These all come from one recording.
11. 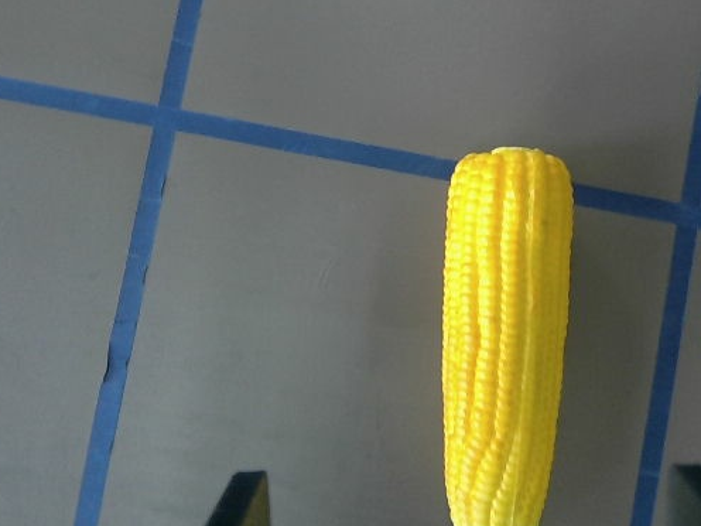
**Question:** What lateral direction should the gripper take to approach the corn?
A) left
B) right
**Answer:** B

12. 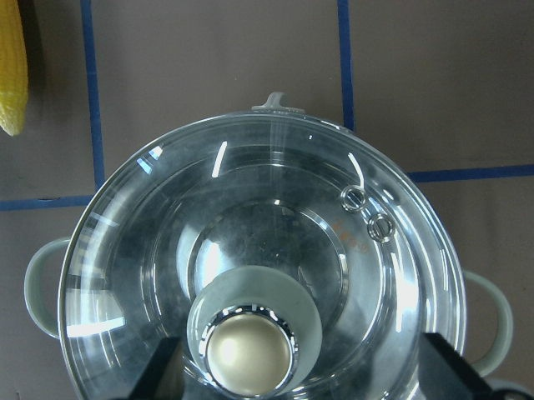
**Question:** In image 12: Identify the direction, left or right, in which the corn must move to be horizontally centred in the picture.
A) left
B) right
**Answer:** B

